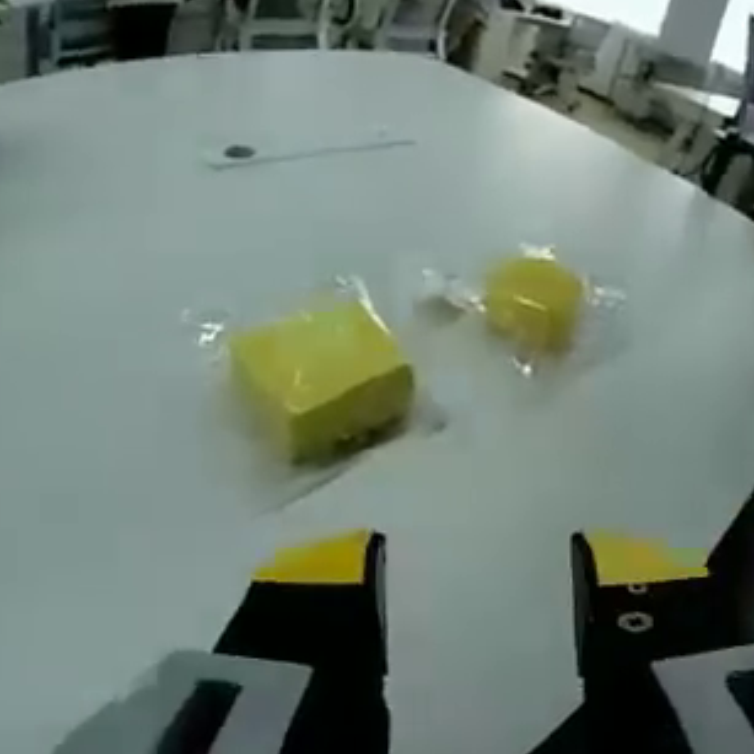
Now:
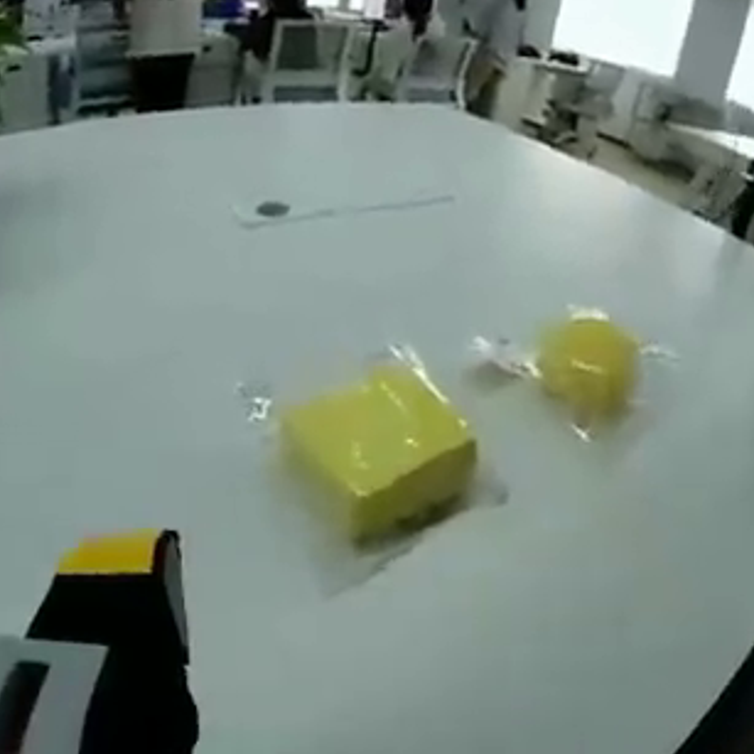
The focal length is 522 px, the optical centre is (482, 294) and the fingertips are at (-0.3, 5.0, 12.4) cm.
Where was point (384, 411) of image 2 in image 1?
[326, 337]
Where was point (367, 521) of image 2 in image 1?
[304, 442]
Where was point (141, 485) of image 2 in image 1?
[97, 417]
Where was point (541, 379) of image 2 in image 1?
[486, 314]
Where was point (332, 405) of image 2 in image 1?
[278, 332]
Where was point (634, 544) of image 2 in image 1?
[569, 474]
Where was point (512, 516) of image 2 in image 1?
[450, 442]
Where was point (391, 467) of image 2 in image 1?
[328, 389]
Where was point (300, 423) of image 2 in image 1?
[246, 348]
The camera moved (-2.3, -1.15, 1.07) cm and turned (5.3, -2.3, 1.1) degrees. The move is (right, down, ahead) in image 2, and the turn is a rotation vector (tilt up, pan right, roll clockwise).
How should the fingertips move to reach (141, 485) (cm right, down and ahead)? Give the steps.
In image 1: (97, 417)
Lens distortion: too large to triangulate
Estimated depth ≈ 22.8 cm
Right of the camera ≈ -18.8 cm
Down from the camera ≈ 10.5 cm
From the fingertips = (right, down, depth) - fingertips = (-18.8, 10.5, 22.8) - (-0.3, 5.0, 12.4) = (-18.5, 5.5, 10.4) cm
Would the fingertips close on that exact spot? no
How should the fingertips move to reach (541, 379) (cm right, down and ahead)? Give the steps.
In image 1: (486, 314)
Lens distortion: small
Corrected for the turn = (486, 314) rotated by (-5.3, 2.3, -1.1) degrees = (508, 362)
Parallax in x = 508 - 541 = -33 px
Pixels from centre = 508 - 482 = 26 px
Depth = (focal length * move right - pixels from centre * move ahead) / parallax = (522 * (-2.3) - 26 * 1.07) / (-33) = (-1200.6 - 27.82) / (-33) = -1228.42 / (-33) = 37.2 cm
Right of the camera ≈ 4.3 cm
Down from the camera ≈ 6.2 cm
From the fingertips = (right, down, depth) - fingertips = (4.3, 6.2, 37.2) - (-0.3, 5.0, 12.4) = (4.6, 1.2, 24.8) cm
Would the fingertips close on that exact spot? no
